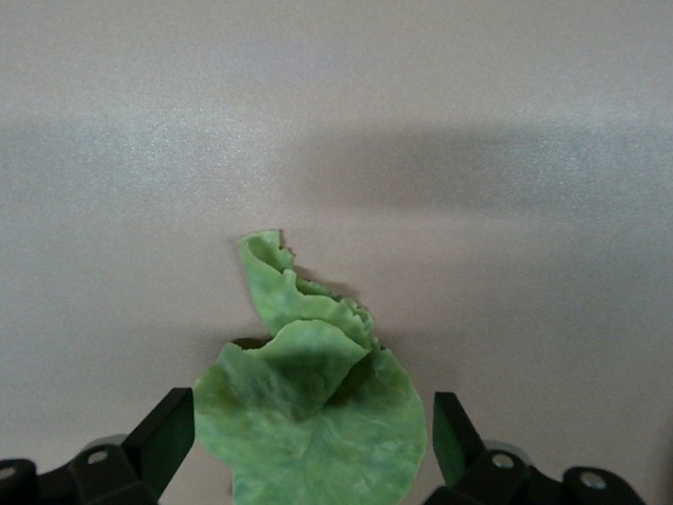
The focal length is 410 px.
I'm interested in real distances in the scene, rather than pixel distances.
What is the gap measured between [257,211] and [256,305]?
38 mm

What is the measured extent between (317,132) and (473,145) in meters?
0.061

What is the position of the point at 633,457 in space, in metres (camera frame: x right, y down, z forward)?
(0.137, 0.094, 0.189)

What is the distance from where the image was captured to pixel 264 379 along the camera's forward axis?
0.168 metres

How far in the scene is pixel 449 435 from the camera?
0.413 ft

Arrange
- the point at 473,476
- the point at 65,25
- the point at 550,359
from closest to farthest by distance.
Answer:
the point at 473,476, the point at 65,25, the point at 550,359

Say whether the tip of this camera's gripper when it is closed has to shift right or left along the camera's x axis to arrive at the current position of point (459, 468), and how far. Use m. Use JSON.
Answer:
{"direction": "right", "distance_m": 0.045}

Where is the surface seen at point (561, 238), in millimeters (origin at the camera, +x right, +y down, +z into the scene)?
(91, -8, 166)

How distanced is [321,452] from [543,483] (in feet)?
0.333

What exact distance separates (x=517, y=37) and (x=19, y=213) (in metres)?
0.209

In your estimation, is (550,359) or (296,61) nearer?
(296,61)

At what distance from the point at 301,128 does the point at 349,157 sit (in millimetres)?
22

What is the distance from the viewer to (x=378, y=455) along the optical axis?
183mm

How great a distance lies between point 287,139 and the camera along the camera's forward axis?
6.27 inches

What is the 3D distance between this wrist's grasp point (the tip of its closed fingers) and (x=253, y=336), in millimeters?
42

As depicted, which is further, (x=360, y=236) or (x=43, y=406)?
(x=43, y=406)

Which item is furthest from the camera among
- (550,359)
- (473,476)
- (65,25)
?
(550,359)

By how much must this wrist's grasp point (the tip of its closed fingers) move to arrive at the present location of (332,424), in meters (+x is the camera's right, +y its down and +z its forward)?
(0.007, 0.011, 0.013)

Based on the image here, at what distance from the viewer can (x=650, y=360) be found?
178 millimetres

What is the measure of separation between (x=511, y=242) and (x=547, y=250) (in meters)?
0.015

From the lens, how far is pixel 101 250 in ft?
0.560

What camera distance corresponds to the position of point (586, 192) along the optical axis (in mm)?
162

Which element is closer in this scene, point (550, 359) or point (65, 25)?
point (65, 25)

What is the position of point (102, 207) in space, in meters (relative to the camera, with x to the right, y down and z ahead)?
(-0.098, -0.020, 0.166)

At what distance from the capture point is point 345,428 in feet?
0.584

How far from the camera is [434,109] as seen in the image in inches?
6.13

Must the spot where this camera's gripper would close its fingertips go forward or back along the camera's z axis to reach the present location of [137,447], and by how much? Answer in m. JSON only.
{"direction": "back", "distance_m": 0.049}
